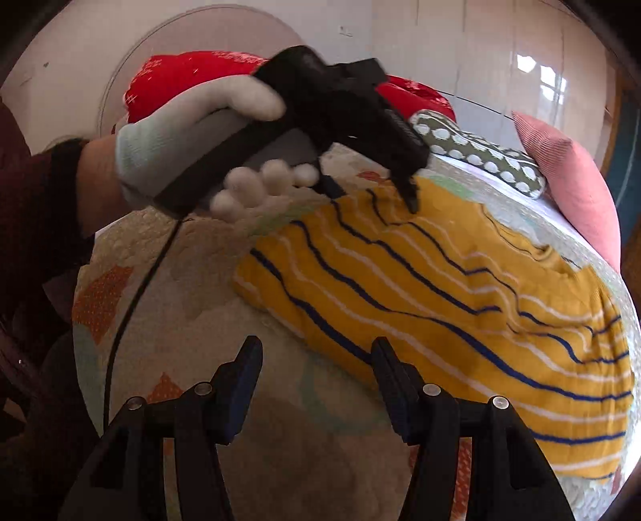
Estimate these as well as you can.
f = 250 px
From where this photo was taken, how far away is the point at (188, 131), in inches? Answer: 4.1 in or so.
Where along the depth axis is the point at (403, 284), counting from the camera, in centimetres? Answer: The depth is 17.1 cm.
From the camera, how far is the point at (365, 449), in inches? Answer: 4.3 in, roughly.
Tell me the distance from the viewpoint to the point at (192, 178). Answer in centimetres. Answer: I'd say 11.2 cm.
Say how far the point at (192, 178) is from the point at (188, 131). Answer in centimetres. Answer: Straight line: 2.8 cm.
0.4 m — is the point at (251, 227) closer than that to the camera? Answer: yep
